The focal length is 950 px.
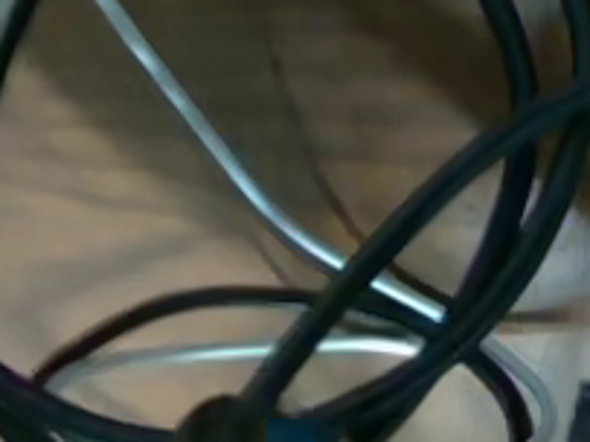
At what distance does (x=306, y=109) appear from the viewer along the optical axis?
0.185m

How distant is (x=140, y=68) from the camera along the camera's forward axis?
0.211 meters

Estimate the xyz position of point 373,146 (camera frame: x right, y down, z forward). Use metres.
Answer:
(0.015, -0.014, 0.178)

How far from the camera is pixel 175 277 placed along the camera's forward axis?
0.235 meters

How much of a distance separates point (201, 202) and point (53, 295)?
0.255 ft

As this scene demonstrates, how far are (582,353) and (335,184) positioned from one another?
57 mm

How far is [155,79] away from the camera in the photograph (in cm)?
20.7

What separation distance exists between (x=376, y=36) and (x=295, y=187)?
42 millimetres

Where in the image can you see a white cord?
(161, 79)

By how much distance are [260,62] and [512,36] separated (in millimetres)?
59

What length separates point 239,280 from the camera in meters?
0.220

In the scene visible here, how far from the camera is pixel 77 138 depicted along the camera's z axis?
0.777 ft

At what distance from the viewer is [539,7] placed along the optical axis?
0.144 metres

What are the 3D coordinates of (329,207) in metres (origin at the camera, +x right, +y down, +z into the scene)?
(0.008, -0.003, 0.192)

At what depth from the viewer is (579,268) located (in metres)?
0.161
